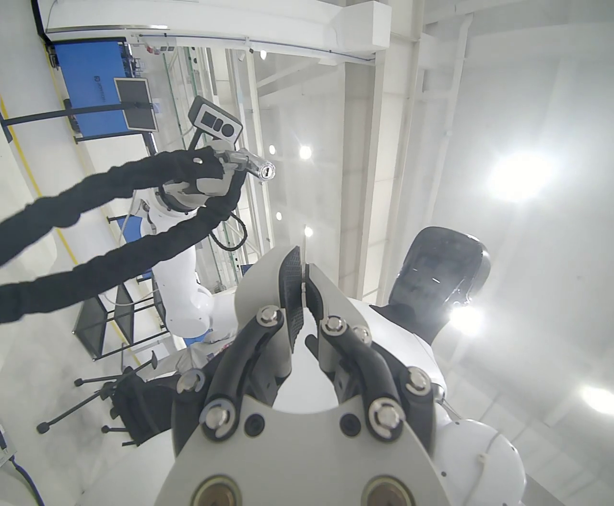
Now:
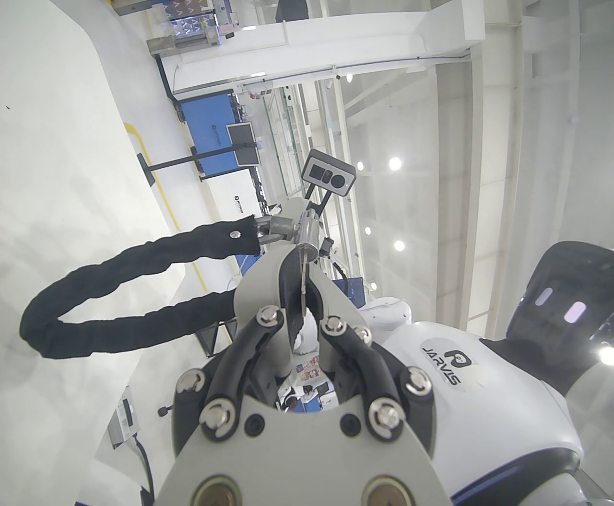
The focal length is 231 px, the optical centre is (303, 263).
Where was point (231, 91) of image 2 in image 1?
[123, 39]
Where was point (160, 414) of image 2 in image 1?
[40, 431]
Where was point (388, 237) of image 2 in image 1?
[298, 223]
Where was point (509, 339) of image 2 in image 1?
[390, 304]
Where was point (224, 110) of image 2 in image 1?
[112, 61]
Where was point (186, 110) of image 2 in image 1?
[61, 54]
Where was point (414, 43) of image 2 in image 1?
[327, 35]
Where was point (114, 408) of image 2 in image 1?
out of view
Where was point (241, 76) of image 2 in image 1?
[136, 25]
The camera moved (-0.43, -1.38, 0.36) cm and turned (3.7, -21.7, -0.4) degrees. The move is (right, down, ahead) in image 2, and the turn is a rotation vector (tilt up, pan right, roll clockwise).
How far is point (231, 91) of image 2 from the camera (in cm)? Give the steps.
Match in image 1: (123, 39)
Lens distortion: too large to triangulate
Depth ≈ 373.1 cm
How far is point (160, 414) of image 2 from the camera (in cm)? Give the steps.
Match in image 1: (40, 431)
Lens distortion: too large to triangulate
Depth ≈ 148.7 cm
